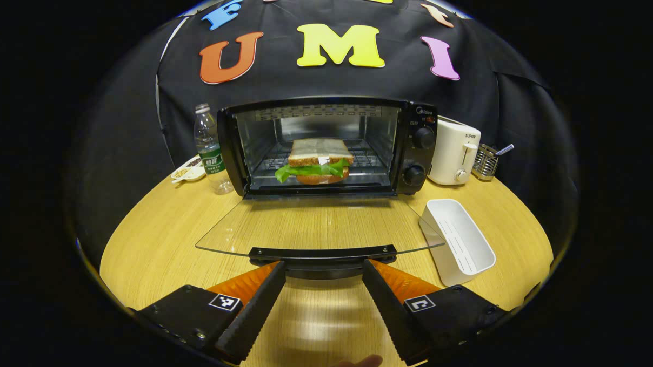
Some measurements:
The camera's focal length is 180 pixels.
Give the depth of the surface at <387, 178> relative to the camera. (in m)

The camera is 0.266 m from the surface at <387, 178>.

How far off is the surface at <466, 161> from whoever took this picture? (in m)

About 0.262 m from the camera.

Estimate the distance from the camera to the surface at <334, 161>. (in m)

Its depth is about 0.250 m.

Could you tell me how far apart the surface at <387, 178> and the surface at <334, 161> really are? (in m)

I'd say 0.091 m.

distance camera the surface at <432, 277>
(in m)

It's 0.149 m away.

depth from camera for the surface at <210, 221>
(in m)

It's 0.251 m away.

